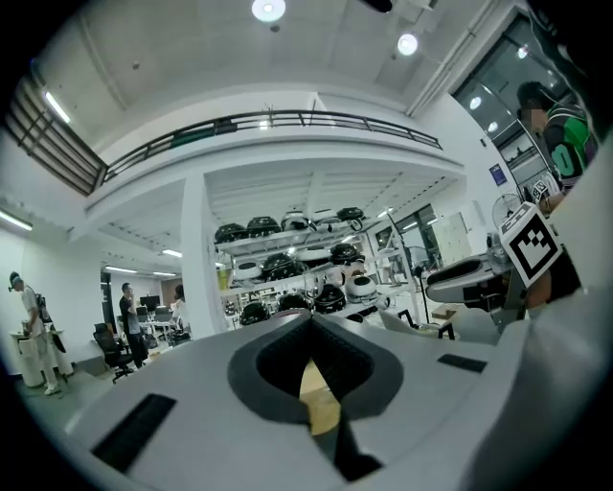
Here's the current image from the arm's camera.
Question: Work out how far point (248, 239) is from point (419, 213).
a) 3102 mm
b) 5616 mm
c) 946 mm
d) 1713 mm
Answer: b

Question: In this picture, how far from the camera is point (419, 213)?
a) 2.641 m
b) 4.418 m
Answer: b

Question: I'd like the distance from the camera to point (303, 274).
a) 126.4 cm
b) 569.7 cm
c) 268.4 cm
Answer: a

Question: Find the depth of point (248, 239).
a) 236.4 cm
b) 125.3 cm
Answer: b

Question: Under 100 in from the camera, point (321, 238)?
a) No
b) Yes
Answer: b

